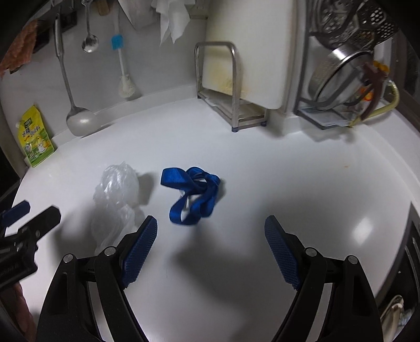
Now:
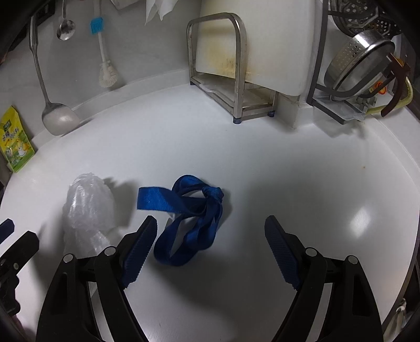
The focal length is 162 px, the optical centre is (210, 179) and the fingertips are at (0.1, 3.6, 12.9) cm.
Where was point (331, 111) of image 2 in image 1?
[313, 119]
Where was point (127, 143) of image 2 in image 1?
[145, 145]
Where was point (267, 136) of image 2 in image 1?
[259, 142]
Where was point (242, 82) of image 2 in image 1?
[238, 99]
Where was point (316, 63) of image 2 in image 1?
[299, 78]
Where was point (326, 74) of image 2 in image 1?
[309, 87]
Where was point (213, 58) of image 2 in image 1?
[216, 77]
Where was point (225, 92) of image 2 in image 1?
[226, 106]
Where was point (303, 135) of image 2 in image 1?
[290, 141]
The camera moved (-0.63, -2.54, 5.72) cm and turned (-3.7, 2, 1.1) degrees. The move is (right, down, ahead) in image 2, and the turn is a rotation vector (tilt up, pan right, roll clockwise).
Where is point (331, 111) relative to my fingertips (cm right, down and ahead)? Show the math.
In image 1: (313, 119)
Lens distortion: too large to triangulate
Depth by eye ≈ 17.7 cm
Right of the camera ≈ 18.3 cm
Down from the camera ≈ -10.2 cm
From the fingertips = (right, down, depth) − fingertips = (18.3, -10.2, 17.7) − (0.1, 3.6, 12.9) = (18.2, -13.8, 4.8) cm
Between the fingers? no
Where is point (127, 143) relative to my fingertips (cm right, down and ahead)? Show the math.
In image 1: (145, 145)
Lens distortion: too large to triangulate
Depth by eye ≈ 21.4 cm
Right of the camera ≈ -12.5 cm
Down from the camera ≈ -5.4 cm
From the fingertips = (right, down, depth) − fingertips = (-12.5, -5.4, 21.4) − (0.1, 3.6, 12.9) = (-12.6, -9.0, 8.5) cm
Between the fingers? no
